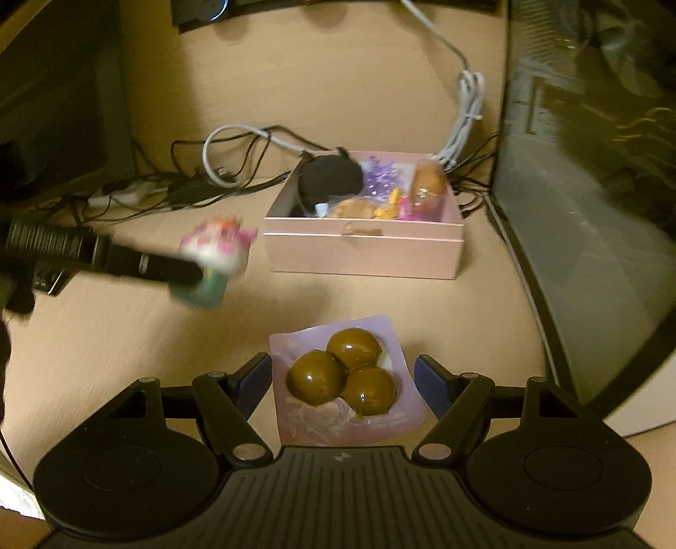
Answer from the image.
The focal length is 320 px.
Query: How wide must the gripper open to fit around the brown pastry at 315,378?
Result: 0.9 inches
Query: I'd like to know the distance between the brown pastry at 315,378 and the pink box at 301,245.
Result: 8.0 inches
